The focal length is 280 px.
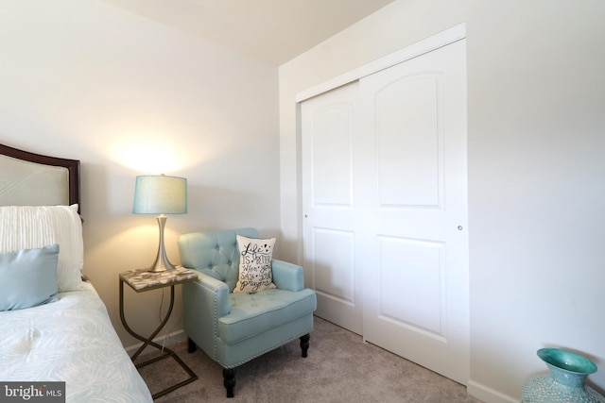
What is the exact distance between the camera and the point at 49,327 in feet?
3.29

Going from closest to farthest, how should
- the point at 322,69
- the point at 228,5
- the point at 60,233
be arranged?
the point at 60,233 → the point at 228,5 → the point at 322,69

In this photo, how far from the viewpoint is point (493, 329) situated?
1.59m

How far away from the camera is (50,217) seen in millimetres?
1540

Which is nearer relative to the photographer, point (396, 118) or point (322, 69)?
point (396, 118)

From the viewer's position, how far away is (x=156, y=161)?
2223mm

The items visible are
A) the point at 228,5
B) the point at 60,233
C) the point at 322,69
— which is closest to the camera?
the point at 60,233

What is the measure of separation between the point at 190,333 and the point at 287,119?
2.12m

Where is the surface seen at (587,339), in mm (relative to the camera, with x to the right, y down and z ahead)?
(1315, 637, 1312)

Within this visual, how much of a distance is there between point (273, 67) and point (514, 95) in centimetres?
223

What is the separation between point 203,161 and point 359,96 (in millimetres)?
1425

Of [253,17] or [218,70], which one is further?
[218,70]

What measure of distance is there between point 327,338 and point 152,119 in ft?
7.33

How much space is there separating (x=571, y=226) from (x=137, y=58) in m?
2.89

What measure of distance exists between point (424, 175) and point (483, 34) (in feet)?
2.78

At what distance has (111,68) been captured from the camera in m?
2.02

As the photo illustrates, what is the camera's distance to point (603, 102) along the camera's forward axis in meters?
1.26

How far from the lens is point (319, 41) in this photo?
2525 mm

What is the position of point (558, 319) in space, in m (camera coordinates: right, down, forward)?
(1.25, 0.58, 1.39)

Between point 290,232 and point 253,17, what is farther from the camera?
point 290,232

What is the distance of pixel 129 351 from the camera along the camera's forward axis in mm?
2059

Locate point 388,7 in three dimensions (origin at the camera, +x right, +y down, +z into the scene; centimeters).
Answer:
(62, -139, 204)

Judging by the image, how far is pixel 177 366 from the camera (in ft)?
6.47
